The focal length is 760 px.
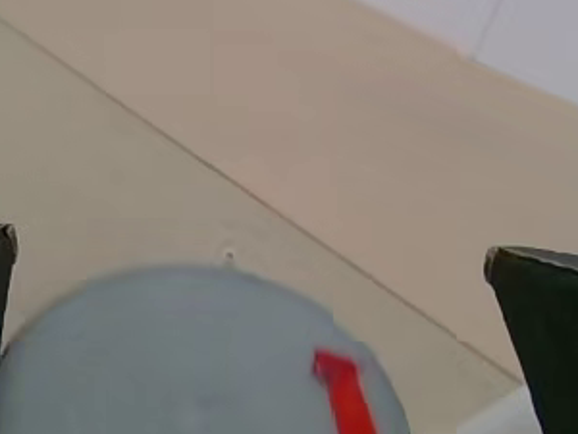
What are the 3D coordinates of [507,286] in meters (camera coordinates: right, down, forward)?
(0.027, 0.009, 0.100)

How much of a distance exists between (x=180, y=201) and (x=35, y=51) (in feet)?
0.589

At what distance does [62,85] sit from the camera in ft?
1.466

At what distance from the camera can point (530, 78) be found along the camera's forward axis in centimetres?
69.7

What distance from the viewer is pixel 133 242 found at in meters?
0.338

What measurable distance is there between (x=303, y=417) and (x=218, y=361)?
0.034 ft

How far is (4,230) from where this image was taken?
9.2 cm

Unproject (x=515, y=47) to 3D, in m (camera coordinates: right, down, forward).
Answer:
(0.199, -0.151, 0.696)

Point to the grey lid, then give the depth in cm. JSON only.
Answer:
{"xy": [197, 427], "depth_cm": 7.2}

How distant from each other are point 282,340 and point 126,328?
0.017m

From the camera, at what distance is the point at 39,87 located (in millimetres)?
436

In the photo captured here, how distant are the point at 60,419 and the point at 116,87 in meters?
0.414

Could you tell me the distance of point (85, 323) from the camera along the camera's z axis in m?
0.079

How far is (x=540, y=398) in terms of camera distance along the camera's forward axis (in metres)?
0.093

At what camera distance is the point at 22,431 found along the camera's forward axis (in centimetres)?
6.9
